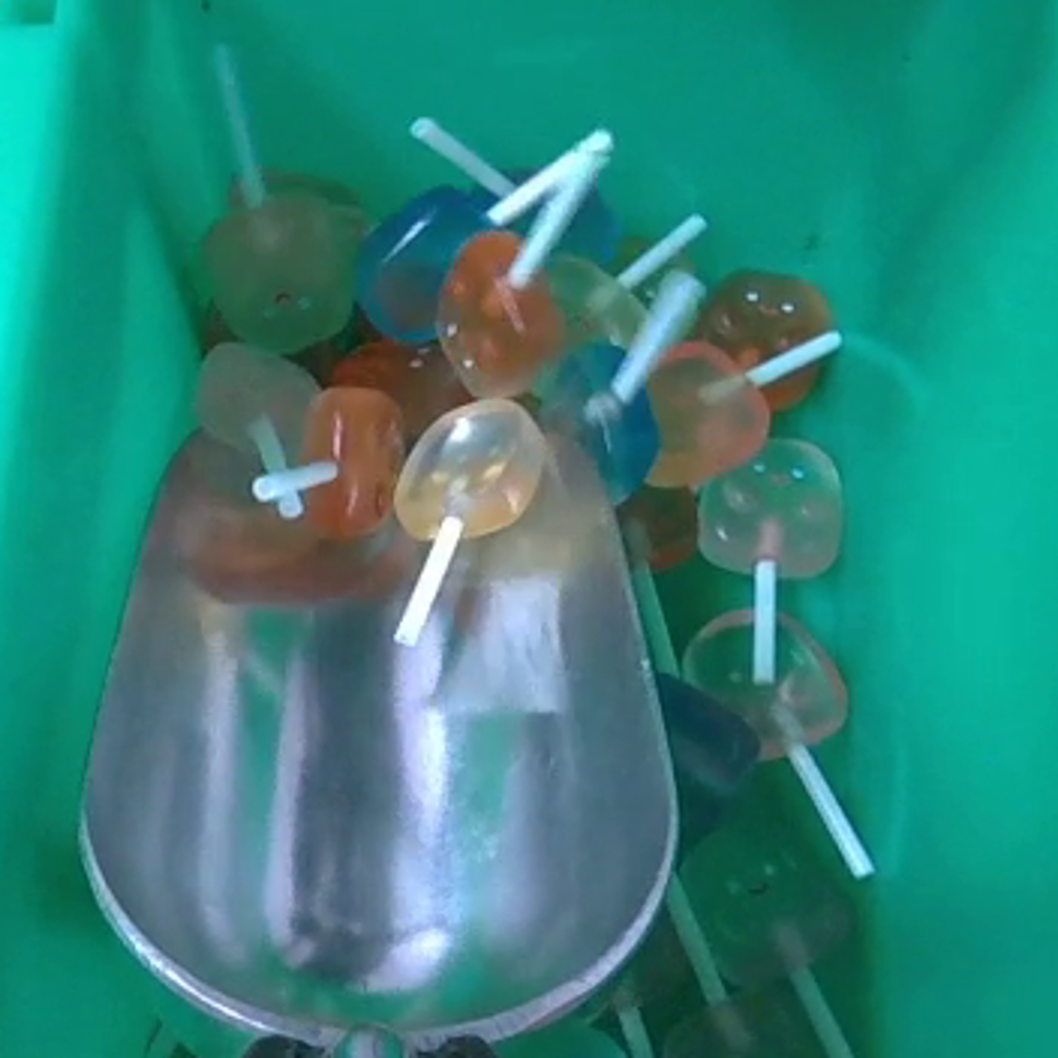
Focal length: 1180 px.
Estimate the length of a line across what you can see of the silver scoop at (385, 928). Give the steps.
Physical size ≈ 4.9 cm
Edge pixels: (108, 917), (637, 938)
Size in the image = √((637 - 108)² + (938 - 917)²) = 529 px
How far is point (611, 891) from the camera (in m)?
0.11
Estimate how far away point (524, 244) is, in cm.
16.2
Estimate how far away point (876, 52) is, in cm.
15.2
